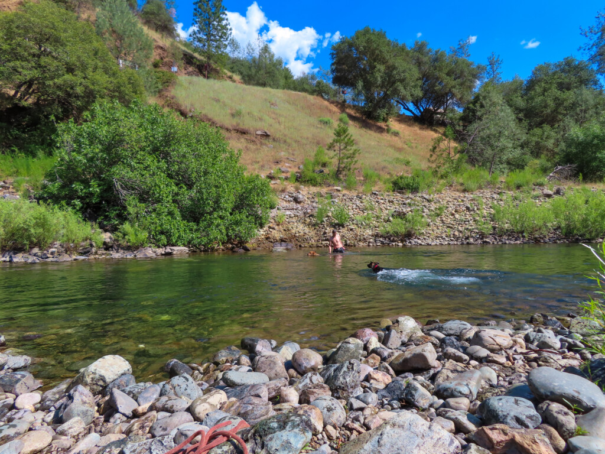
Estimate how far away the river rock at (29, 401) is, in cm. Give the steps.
Edge pixels: (14, 401), (40, 400)
Real size: about 23.7 cm
Size in the image = sqrt((40 - 14)^2 + (401 - 400)^2) = 26 px
Focal length: about 310 px
Depth = focal length * real size / size in the image = 310 * 23.7 / 26 = 282.6 cm
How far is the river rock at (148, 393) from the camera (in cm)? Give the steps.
Edge pixels: (138, 404), (159, 385)
Real size: about 25.3 cm
Size in the image = sqrt((159 - 138)^2 + (404 - 385)^2) = 28 px
Depth = focal length * real size / size in the image = 310 * 25.3 / 28 = 280.1 cm
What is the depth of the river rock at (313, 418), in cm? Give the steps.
Edge pixels: (298, 405), (321, 431)
Real size: about 25.9 cm
Size in the image = sqrt((321 - 298)^2 + (431 - 405)^2) = 35 px
Depth = focal length * real size / size in the image = 310 * 25.9 / 35 = 229.4 cm
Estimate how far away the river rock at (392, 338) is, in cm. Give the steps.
Edge pixels: (392, 329), (392, 349)
Real size: about 25.4 cm
Size in the image = 349 - 329 = 20 px
Depth = focal length * real size / size in the image = 310 * 25.4 / 20 = 393.7 cm
